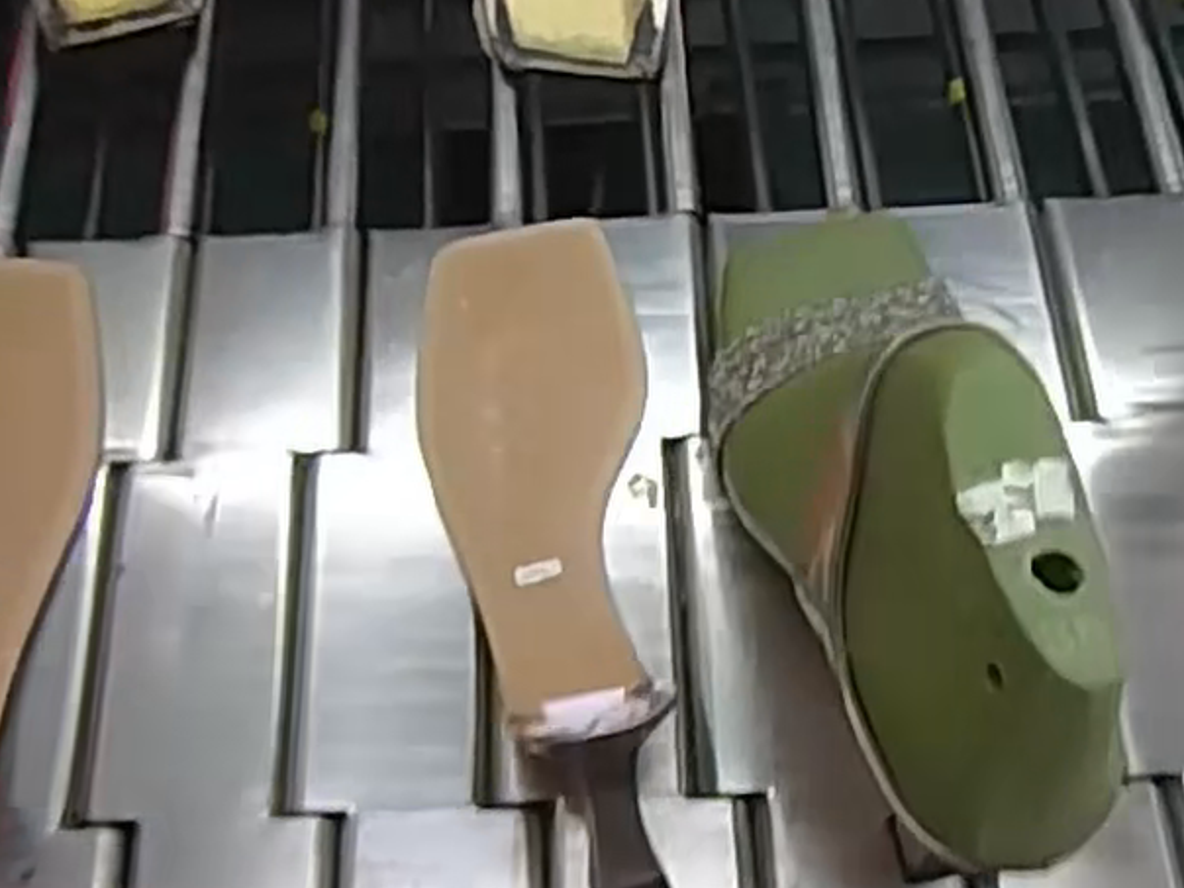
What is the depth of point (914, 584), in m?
0.34
